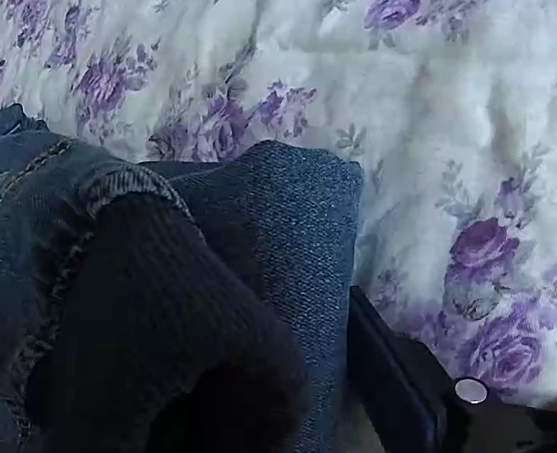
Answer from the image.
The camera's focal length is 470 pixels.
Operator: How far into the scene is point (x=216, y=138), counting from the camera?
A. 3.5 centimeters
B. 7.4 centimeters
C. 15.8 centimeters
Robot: C.
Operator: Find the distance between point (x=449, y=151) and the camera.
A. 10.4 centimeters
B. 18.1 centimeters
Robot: A.
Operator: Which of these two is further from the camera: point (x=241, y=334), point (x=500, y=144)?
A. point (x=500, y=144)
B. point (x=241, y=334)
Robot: A.
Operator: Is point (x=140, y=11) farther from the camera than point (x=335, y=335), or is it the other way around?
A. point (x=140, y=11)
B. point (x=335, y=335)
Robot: A.
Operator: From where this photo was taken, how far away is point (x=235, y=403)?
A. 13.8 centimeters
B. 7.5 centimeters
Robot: B.
